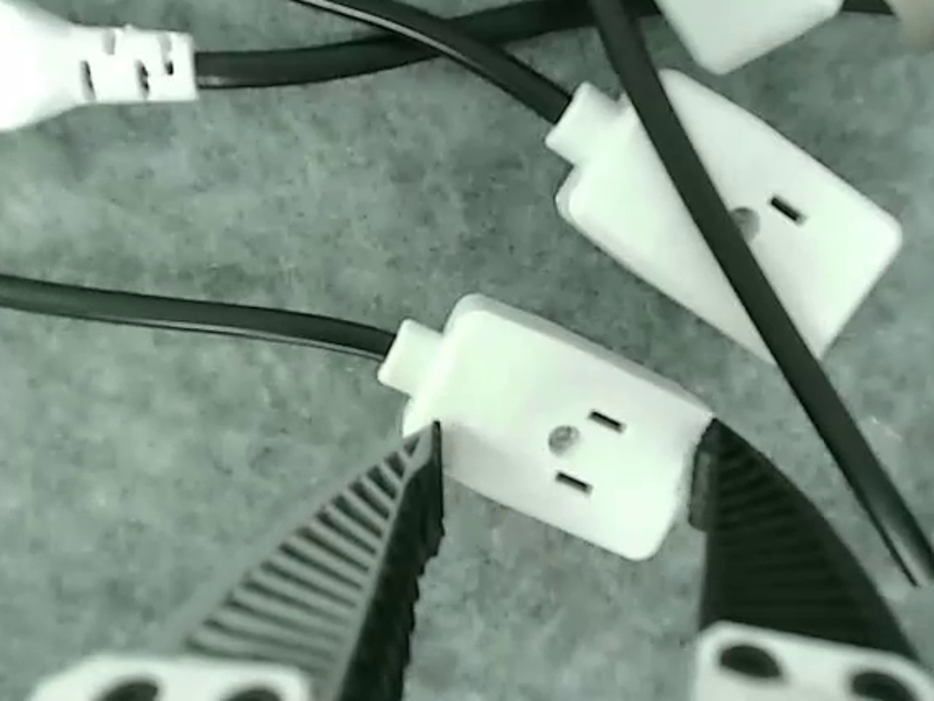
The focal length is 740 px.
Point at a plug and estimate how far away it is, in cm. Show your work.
Position in the image: (562, 430)
Endpoints: (499, 501), (579, 337)
Size in the image = √((579 − 499)² + (501 − 337)²) = 182 px
True size ≈ 2.9 cm
Depth = focal length × true size / size in the image = 740 × 2.9 / 182 = 11.8 cm
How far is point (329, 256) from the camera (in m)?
0.13
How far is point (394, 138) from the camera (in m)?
0.12
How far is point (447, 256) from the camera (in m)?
0.13
